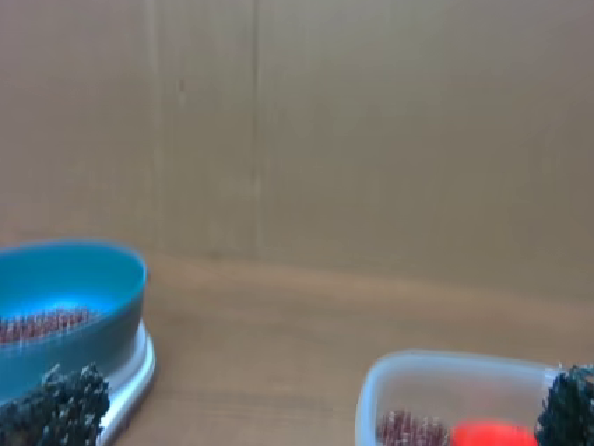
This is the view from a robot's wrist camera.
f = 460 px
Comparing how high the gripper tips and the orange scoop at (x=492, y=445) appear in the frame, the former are higher.
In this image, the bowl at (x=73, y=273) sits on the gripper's left.
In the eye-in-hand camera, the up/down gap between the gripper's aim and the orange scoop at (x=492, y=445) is 0.18 meters down.
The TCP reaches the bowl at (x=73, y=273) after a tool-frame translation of 0.24 meters to the left, 0.14 meters down and 0.29 meters forward.
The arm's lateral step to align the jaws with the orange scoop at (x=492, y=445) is 0.11 meters to the right.
